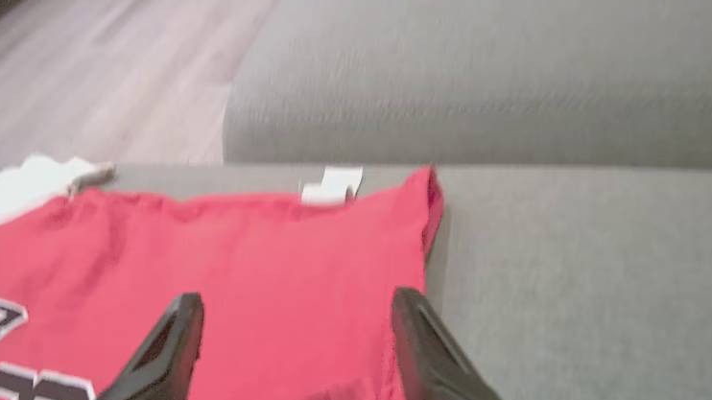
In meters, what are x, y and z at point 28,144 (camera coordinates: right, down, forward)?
(-0.861, -0.154, 1.169)

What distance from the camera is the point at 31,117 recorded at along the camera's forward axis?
4.184 ft

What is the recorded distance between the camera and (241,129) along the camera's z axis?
459 millimetres

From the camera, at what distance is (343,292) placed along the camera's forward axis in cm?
21.7

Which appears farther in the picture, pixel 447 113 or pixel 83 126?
pixel 83 126

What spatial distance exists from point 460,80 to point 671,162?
0.531 feet

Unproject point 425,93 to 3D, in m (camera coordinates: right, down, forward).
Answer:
(0.054, -0.085, 0.411)

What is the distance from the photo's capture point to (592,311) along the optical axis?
0.202 m

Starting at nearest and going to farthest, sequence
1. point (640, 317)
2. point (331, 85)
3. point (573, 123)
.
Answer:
point (640, 317)
point (573, 123)
point (331, 85)

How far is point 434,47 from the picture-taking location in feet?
1.408

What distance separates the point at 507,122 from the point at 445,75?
0.205 feet

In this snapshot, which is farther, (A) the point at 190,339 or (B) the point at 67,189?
(B) the point at 67,189

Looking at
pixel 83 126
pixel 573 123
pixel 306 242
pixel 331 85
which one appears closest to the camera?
pixel 306 242

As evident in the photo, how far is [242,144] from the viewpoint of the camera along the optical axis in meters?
0.461

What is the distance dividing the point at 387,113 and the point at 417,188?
185 millimetres

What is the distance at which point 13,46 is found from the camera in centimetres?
171.5

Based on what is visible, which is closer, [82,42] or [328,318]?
[328,318]

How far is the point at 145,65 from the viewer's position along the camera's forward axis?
1365 mm

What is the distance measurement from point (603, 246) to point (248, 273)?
0.556 feet

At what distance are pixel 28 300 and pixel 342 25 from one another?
1.199ft

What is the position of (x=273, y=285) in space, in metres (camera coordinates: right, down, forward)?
(-0.041, 0.042, 0.230)

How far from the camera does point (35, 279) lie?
251 millimetres

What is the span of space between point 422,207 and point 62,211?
9.15 inches
